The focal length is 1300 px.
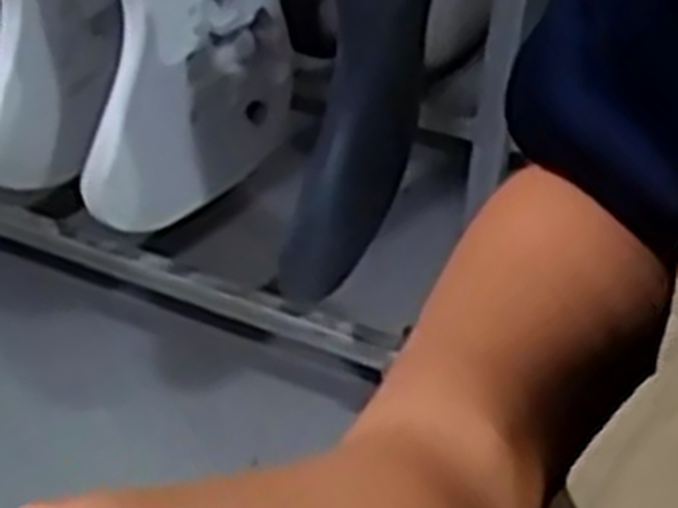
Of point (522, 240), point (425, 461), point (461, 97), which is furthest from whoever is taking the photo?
point (461, 97)

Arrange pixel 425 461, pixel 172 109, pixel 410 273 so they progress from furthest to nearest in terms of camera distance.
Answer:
pixel 410 273 > pixel 172 109 > pixel 425 461

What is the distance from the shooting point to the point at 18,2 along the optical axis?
3.863ft

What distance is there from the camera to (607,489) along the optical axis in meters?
0.235

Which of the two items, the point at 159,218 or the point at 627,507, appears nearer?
the point at 627,507

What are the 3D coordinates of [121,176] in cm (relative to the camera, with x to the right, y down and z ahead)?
(-20.8, -7.4, 124.0)

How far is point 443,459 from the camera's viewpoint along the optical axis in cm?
22.2

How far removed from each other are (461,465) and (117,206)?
107.1 cm

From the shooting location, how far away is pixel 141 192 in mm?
1275

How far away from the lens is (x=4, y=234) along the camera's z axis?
60.67 inches

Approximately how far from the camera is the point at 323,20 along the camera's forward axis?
1583mm

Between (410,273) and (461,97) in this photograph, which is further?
(461,97)

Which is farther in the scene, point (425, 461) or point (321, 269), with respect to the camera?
point (321, 269)

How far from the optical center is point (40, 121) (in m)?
1.265

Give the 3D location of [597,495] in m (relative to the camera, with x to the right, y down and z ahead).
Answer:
(0.046, 0.043, 0.237)

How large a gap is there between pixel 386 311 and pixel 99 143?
372 millimetres

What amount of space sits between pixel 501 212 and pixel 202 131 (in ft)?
3.203

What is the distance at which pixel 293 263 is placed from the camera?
1.166 meters

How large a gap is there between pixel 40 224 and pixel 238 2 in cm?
40.9

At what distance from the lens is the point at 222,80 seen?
131.0 cm

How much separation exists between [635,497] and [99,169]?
3.351ft

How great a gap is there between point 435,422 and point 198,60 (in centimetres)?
105.3

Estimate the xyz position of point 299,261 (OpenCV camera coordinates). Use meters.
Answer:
(-0.036, 0.007, 1.172)
